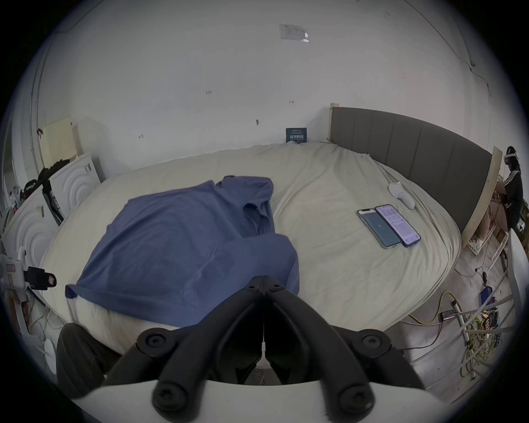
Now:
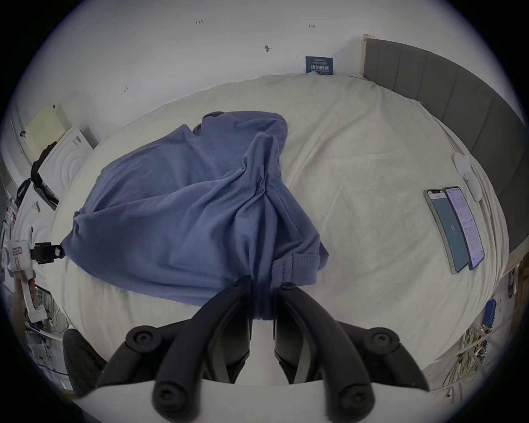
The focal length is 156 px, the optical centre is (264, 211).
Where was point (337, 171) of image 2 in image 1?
[300, 208]
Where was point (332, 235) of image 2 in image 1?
[298, 233]
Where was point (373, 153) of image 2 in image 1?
[322, 197]
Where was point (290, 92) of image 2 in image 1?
[274, 162]
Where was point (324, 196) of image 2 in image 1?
[294, 219]
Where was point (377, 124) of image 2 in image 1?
[328, 179]
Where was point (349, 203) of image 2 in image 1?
[306, 221]
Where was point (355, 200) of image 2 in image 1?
[309, 219]
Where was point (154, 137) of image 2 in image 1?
[180, 185]
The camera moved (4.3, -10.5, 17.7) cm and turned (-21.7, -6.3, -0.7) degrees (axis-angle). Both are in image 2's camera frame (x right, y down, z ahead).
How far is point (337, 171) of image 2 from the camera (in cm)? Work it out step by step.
In image 1: (300, 208)
Lens distortion: too large to triangulate
Depth ≈ 19.8 cm
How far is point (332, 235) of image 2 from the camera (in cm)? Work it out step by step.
In image 1: (298, 233)
Lens distortion: small
With the camera's turn undone = (298, 233) rotated by (21.7, 6.3, 0.7) degrees = (318, 173)
Parallax in y = 173 − 235 = -62 px
Pixels from centre = 173 − 211 = -38 px
Depth = (focal length × move down − pixels from centre × move ahead) / parallax = (156 × (-10.5) − (-38) × 17.7) / (-62) = (-1638 − (-672.6)) / (-62) = -965.4 / (-62) = 15.6 cm
